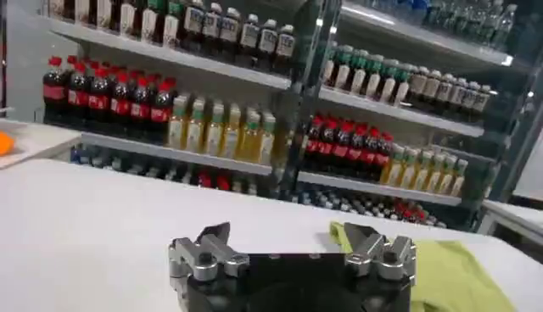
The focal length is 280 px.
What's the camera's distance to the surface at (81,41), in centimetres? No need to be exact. 121
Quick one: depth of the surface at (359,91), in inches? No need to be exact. 48
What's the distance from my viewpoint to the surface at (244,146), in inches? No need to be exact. 45
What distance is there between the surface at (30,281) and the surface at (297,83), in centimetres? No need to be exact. 93
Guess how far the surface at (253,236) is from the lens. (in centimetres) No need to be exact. 48
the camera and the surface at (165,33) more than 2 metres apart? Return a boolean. false
